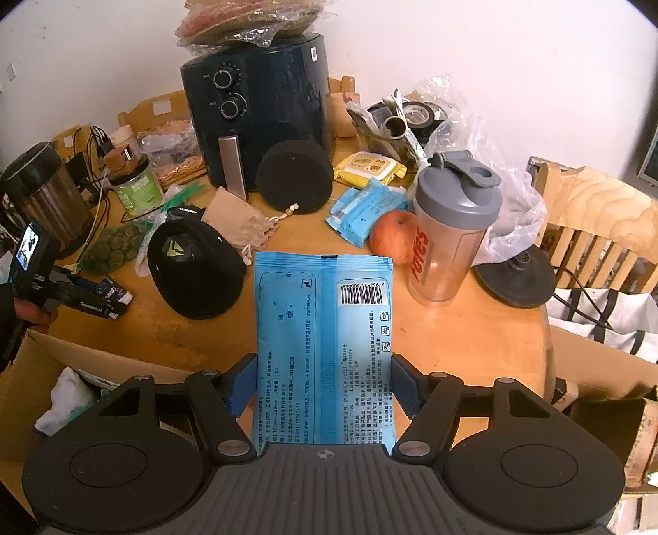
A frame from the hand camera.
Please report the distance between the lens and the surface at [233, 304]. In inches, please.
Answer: ~16.4 inches
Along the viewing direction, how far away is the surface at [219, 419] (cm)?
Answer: ~6.7 centimeters
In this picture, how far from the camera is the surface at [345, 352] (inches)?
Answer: ~5.3 inches
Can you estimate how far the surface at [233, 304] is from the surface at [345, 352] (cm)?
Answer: ~31.3 centimeters
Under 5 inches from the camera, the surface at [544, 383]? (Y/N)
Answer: N
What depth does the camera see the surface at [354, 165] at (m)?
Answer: ~0.550 meters
